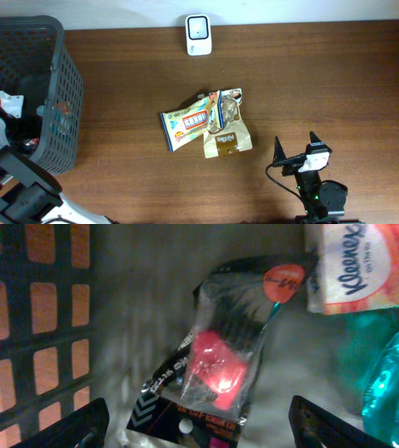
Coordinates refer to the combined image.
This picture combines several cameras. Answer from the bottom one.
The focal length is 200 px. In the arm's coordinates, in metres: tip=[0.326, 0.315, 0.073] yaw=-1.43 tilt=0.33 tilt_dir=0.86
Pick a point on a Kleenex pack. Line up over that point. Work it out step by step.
Kleenex pack: at (352, 264)
Where the gripper would land: (214, 370)
Gap right in the image ~ 0.065 m
Gap up in the image ~ 0.066 m
Image right, in the arm's axes = (cos(yaw), sin(yaw)) = (cos(-1.43), sin(-1.43)) = (0.140, -0.990)
Image up, in the arm's axes = (-sin(yaw), cos(yaw)) = (0.990, 0.140)
Move = gap right * image right + gap up * image up = 0.065 * (0.140, -0.990) + 0.066 * (0.990, 0.140) = (0.074, -0.055) m
Target = tip + move = (0.326, 0.315) + (0.074, -0.055) = (0.400, 0.260) m
Length of the move = sqrt(0.074**2 + (-0.055)**2) = 0.092 m
Already lined up (within 0.02 m)? 0.092 >= 0.02, so no
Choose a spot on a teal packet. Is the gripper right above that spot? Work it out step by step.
Teal packet: at (380, 379)
Where the gripper would land: (214, 370)
Gap right in the image ~ 0.099 m
Gap up in the image ~ 0.004 m
Image right, in the arm's axes = (cos(yaw), sin(yaw)) = (cos(-1.43), sin(-1.43)) = (0.140, -0.990)
Image up, in the arm's axes = (-sin(yaw), cos(yaw)) = (0.990, 0.140)
Move = gap right * image right + gap up * image up = 0.099 * (0.140, -0.990) + 0.004 * (0.990, 0.140) = (0.018, -0.097) m
Target = tip + move = (0.326, 0.315) + (0.018, -0.097) = (0.344, 0.218) m
Length of the move = sqrt(0.018**2 + (-0.097)**2) = 0.099 m
Lined up (within 0.02 m)? 0.099 >= 0.02, so no
